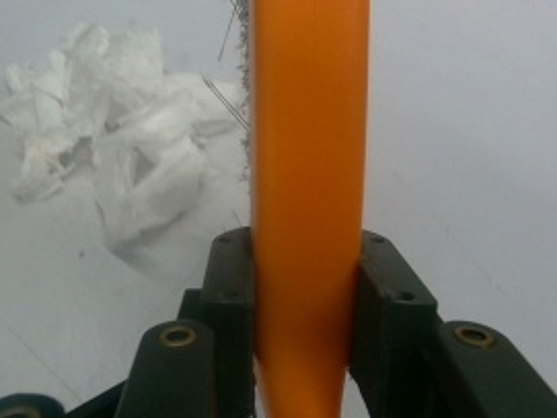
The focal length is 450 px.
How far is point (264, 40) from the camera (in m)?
0.081
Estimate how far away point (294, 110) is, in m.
0.082
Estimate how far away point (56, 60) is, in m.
0.298
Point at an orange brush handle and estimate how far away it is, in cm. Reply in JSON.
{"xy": [309, 48], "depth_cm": 8.0}
